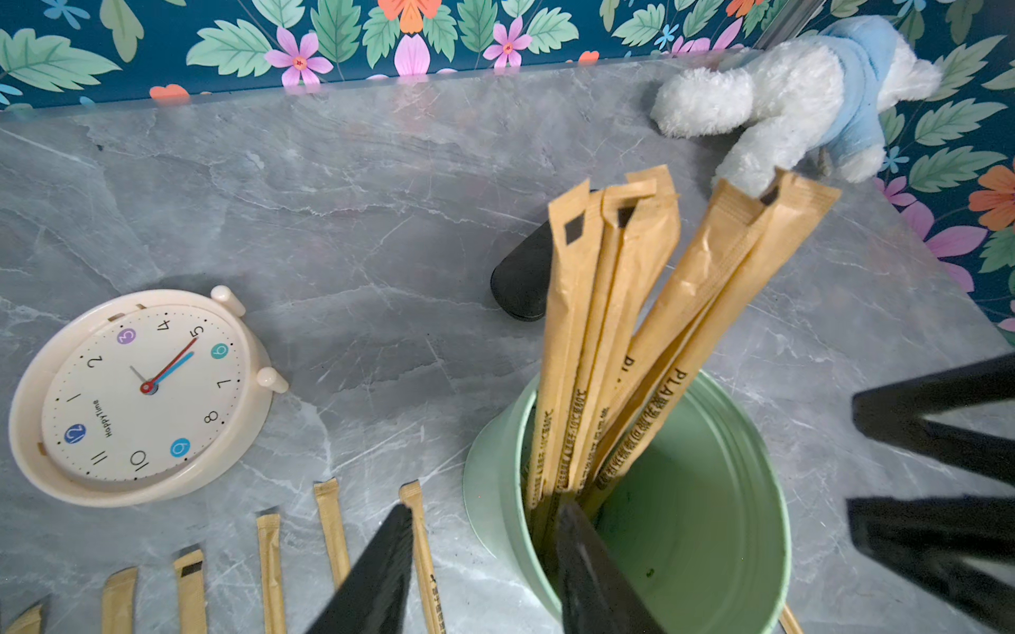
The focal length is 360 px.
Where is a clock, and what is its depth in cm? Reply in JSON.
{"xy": [139, 408], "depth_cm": 21.9}
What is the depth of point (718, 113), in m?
0.407
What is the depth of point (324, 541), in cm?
23.1
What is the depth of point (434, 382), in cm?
28.3
